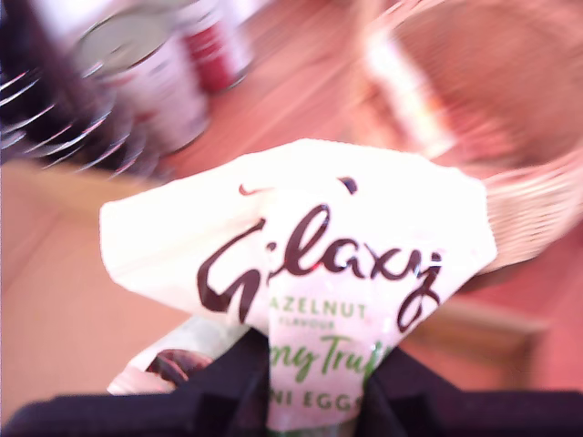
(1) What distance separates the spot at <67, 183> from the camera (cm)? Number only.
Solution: 34.1
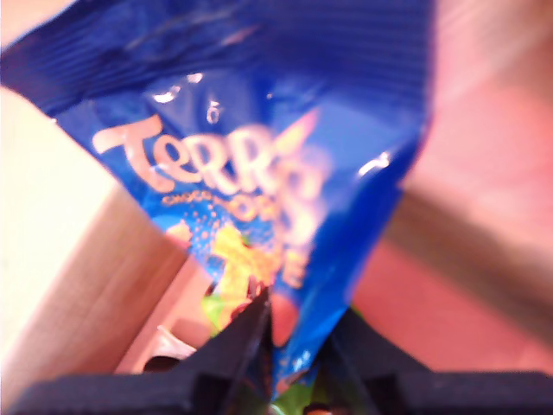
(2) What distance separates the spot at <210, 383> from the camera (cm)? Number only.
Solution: 6.4
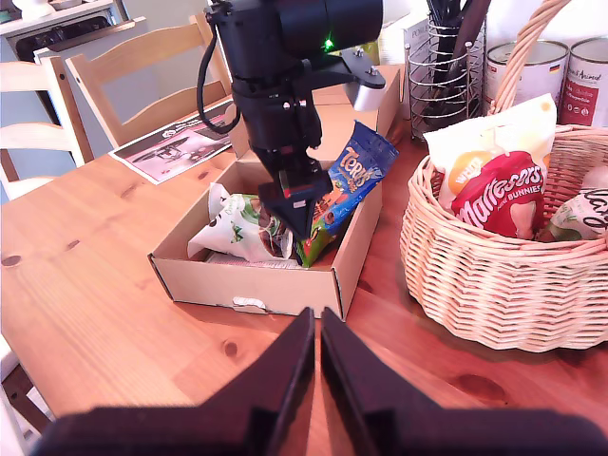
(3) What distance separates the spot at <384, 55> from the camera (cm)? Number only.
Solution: 71.6
